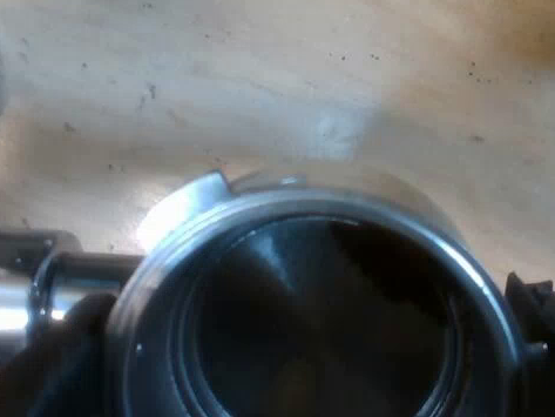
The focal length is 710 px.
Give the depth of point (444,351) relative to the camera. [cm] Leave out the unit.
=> 12.0
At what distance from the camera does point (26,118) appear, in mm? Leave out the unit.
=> 250
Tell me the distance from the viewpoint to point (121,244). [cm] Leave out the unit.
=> 24.9
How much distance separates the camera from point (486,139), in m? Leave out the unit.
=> 0.214
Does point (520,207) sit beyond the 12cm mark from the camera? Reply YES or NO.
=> YES
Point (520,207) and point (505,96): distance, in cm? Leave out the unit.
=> 3.4
